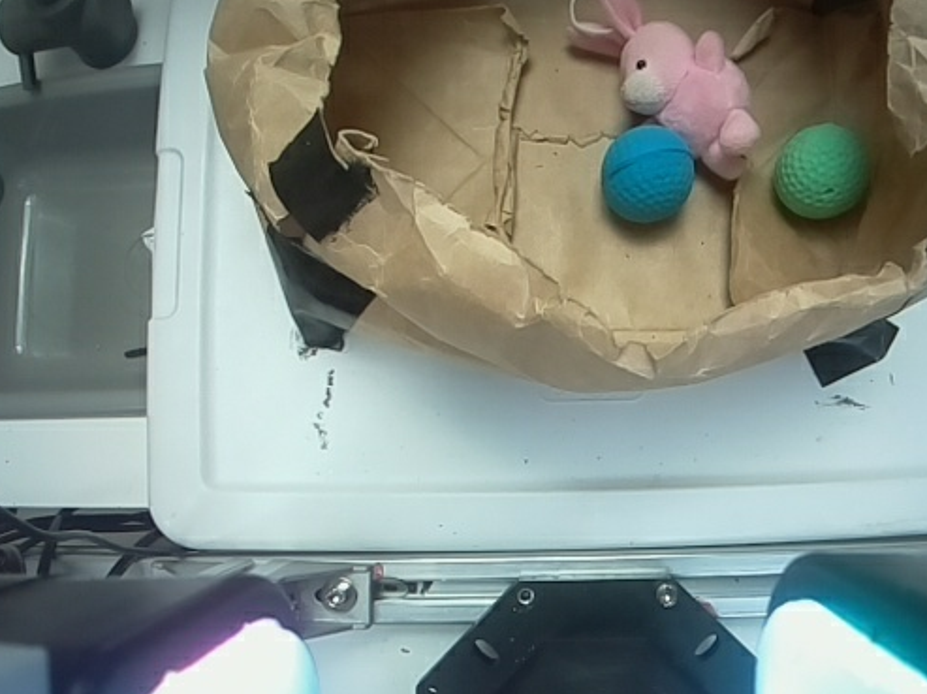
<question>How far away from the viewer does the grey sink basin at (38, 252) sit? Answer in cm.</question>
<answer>34.2 centimetres</answer>
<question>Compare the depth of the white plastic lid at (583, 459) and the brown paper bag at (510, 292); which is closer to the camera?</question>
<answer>the brown paper bag</answer>
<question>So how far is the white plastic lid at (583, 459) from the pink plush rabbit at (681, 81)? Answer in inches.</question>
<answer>6.7 inches</answer>
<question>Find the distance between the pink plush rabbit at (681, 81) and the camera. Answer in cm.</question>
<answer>26.1 centimetres</answer>
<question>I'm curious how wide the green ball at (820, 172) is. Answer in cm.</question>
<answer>3.8 centimetres</answer>
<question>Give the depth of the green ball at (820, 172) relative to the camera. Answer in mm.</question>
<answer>253 millimetres</answer>
